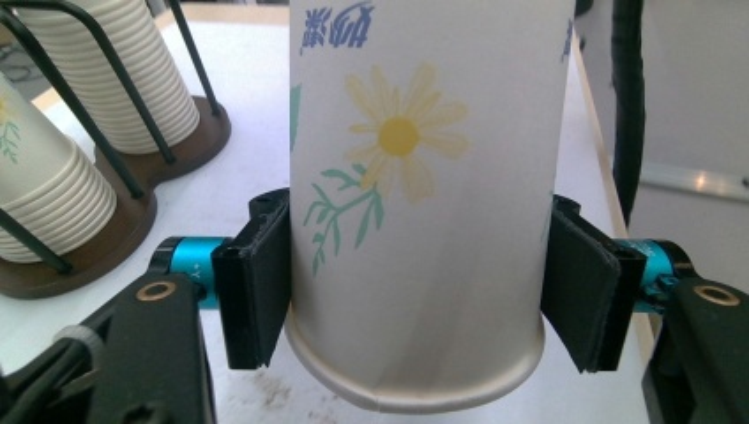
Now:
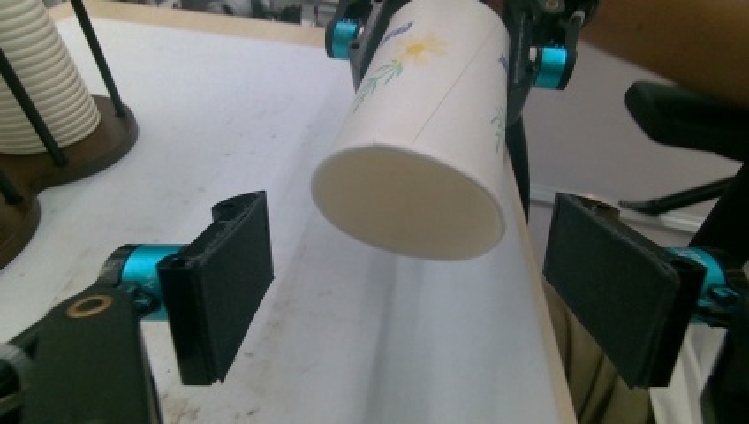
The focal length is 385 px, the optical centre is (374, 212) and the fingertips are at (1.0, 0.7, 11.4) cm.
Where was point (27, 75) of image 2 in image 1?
[143, 85]
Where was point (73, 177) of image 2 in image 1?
[180, 173]
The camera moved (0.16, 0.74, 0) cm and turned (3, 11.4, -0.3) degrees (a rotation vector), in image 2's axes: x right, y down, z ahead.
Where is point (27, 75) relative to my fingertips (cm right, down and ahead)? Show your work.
Match in image 1: (143, 85)
Lens distortion: small
Corrected for the turn = (143, 85) rotated by (-3, -11.4, 0.3) degrees = (29, 87)
Shift in y = 87 - 75 = 12 px
Pixels from centre = 87 - 212 = -125 px
Depth = (focal length * move down - pixels from centre * move ahead) / shift = (385 * 0.74 - (-125) * 0) / 12 = (284.9 - 0) / 12 = 284.9 / 12 = 23.7 cm
Right of the camera ≈ -21.6 cm
Down from the camera ≈ -8.6 cm
From the fingertips = (right, down, depth) - fingertips = (-21.6, -8.6, 23.7) - (1.0, 0.7, 11.4) = (-22.6, -9.3, 12.3) cm
Between the fingers? no
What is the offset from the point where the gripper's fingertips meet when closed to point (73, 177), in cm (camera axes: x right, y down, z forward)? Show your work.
Match in image 1: (180, 173)
Lens distortion: small
Corrected for the turn = (180, 173) rotated by (-3, -11.4, 0.3) degrees = (73, 188)
Shift in y = 188 - 177 = 11 px
Pixels from centre = 188 - 212 = -24 px
Depth = (focal length * move down - pixels from centre * move ahead) / shift = (385 * 0.74 - (-24) * 0) / 11 = (284.9 - 0) / 11 = 284.9 / 11 = 25.9 cm
Right of the camera ≈ -20.5 cm
Down from the camera ≈ -2.4 cm
From the fingertips = (right, down, depth) - fingertips = (-20.5, -2.4, 25.9) - (1.0, 0.7, 11.4) = (-21.5, -3.1, 14.5) cm
Between the fingers? no
